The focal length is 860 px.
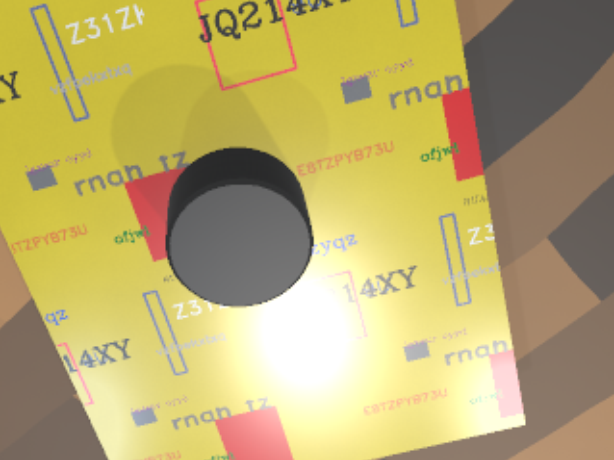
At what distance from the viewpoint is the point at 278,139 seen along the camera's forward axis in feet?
0.760

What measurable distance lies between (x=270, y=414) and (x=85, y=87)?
122 mm

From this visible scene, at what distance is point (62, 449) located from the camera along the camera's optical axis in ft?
0.963

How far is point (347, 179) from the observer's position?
0.240m

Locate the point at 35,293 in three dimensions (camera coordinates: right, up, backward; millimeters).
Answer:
(-80, -19, -246)

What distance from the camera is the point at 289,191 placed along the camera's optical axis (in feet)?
0.717

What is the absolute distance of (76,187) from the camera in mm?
232

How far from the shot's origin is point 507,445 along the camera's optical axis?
31.2cm

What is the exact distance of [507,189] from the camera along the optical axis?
26.3 cm

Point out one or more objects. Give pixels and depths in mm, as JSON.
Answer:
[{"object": "book", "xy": [193, 62], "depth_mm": 219}, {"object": "cylinder", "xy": [237, 228], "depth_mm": 218}]

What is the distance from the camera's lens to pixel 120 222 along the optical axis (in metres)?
0.238

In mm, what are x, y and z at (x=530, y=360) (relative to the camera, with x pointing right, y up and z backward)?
(73, -43, -295)
